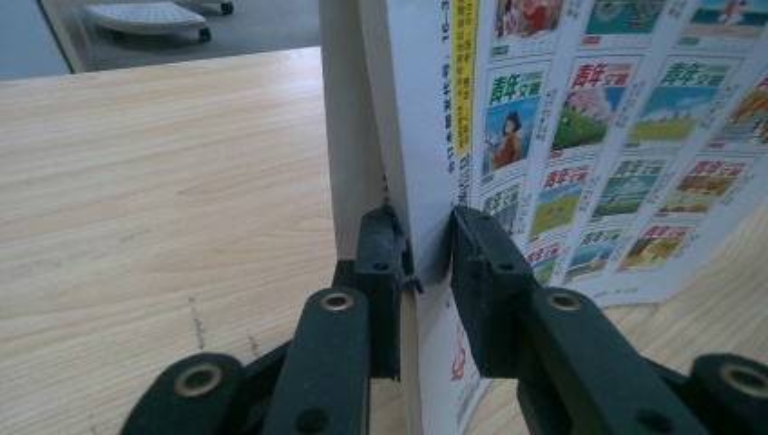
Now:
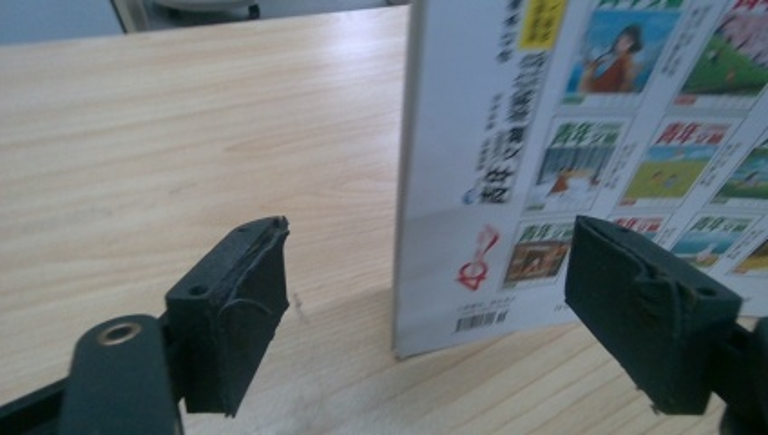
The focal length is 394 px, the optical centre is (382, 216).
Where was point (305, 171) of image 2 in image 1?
[258, 212]
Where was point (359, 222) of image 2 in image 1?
[312, 260]
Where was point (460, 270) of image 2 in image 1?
moved
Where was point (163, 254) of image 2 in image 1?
[117, 304]
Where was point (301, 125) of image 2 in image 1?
[254, 166]
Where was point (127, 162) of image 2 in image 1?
[76, 209]
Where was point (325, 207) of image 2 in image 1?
[279, 247]
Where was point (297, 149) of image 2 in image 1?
[251, 190]
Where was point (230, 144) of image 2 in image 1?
[183, 187]
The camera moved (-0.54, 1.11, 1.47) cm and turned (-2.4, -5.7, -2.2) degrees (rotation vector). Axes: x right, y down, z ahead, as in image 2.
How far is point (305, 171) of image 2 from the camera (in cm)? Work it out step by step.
In image 1: (258, 212)
Lens distortion: small
Without the rotation = (258, 212) rotated by (2.4, 5.7, 2.2) degrees = (300, 192)
Parallax in y = 192 - 171 = 21 px
Pixels from centre = 192 - 216 = -24 px
Depth = (focal length * move down - pixels from centre * move ahead) / parallax = (394 * 1.11 - (-24) * 1.47) / 21 = (437.34 - (-35.28)) / 21 = 472.62 / 21 = 22.5 cm
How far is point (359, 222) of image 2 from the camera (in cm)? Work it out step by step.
In image 1: (312, 260)
Lens distortion: small
Without the rotation = (312, 260) rotated by (2.4, 5.7, 2.2) degrees = (351, 241)
Parallax in y = 241 - 222 = 19 px
Pixels from centre = 241 - 216 = 25 px
Depth = (focal length * move down - pixels from centre * move ahead) / parallax = (394 * 1.11 - 25 * 1.47) / 19 = (437.34 - 36.75) / 19 = 400.59 / 19 = 21.1 cm
